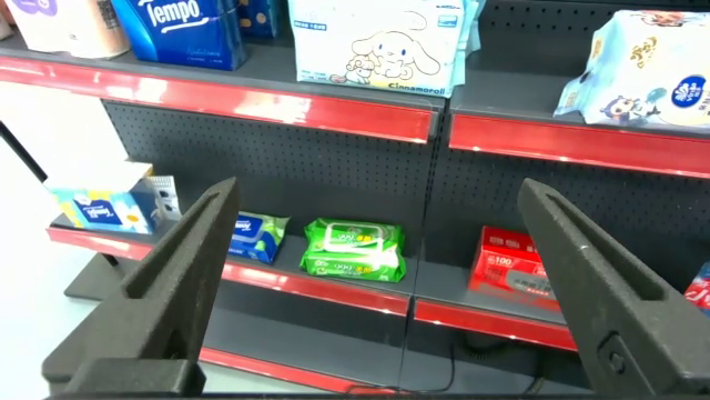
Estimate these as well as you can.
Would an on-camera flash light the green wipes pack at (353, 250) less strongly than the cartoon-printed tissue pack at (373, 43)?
Yes

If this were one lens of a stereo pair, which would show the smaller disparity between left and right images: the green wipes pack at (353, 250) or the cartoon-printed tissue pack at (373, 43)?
The green wipes pack

